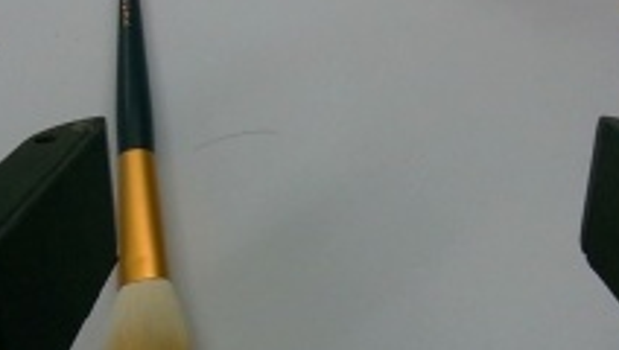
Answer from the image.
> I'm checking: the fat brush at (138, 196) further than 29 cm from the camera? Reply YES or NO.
NO.
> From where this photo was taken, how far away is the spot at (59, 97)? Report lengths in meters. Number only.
0.229
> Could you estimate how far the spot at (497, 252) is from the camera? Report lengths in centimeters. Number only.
21.3
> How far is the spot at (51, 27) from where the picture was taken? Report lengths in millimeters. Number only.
246
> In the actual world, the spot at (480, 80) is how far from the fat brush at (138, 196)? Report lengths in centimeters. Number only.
13.8
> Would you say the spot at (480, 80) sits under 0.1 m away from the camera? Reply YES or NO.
NO.
